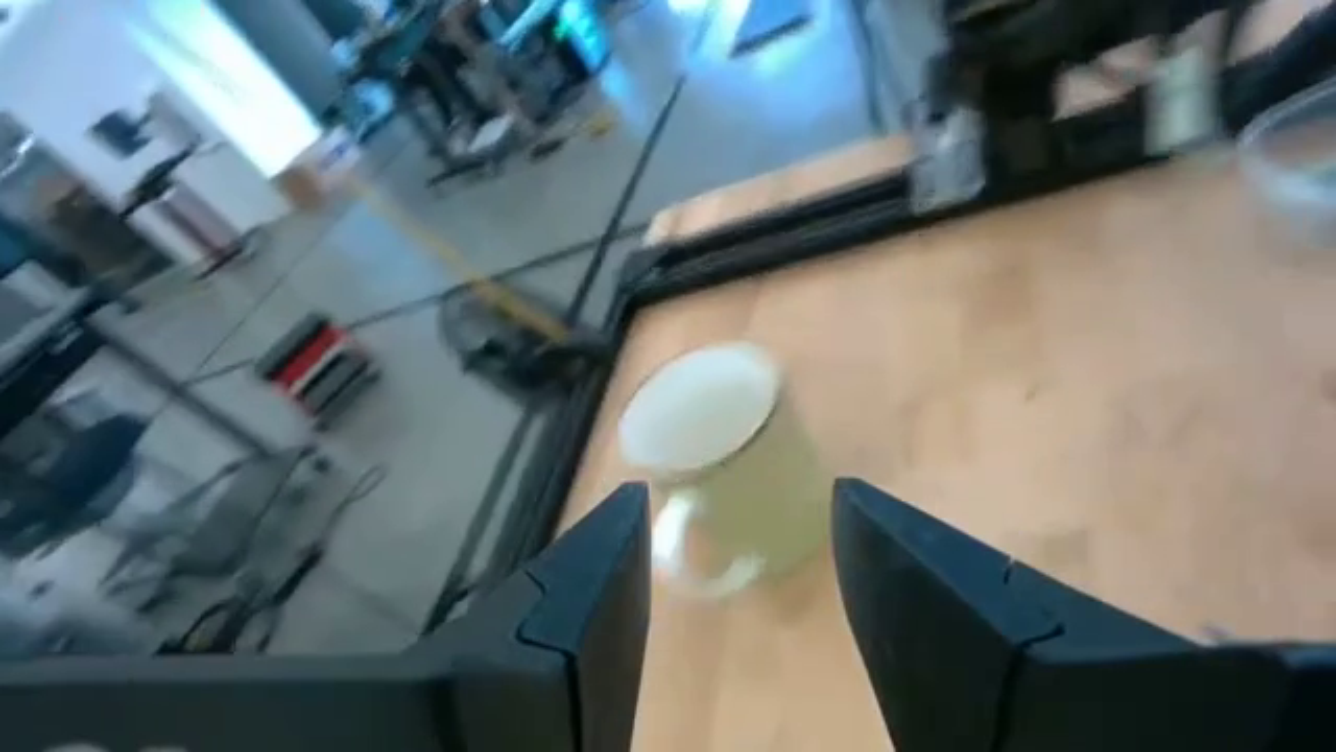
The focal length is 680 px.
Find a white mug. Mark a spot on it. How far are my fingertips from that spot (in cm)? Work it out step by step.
Where the fingertips would meet: pixel (736, 501), depth ≈ 11.0 cm
White mug: pixel (712, 437), depth ≈ 32.5 cm
Forward = object depth - fingertip depth = 32.5 - 11.0 = 21.5 cm
Right of the fingertips ≈ 0.9 cm
Down from the fingertips ≈ 0.7 cm
Distance = sqrt(forward^2 + right^2 + down^2) = sqrt(21.5^2 + 0.9^2 + 0.7^2) = 21.5 cm
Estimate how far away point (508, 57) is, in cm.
428.2
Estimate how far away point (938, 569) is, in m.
0.07
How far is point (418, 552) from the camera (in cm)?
203.5
